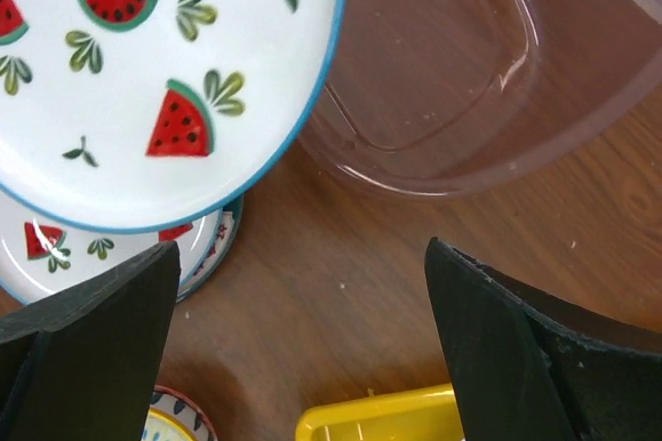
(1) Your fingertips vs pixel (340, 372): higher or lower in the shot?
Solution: Higher.
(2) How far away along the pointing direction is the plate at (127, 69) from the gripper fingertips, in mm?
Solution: 87 millimeters.
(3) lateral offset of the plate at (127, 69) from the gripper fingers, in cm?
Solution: Left by 7.7 centimeters.
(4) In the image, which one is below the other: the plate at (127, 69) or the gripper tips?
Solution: The gripper tips.
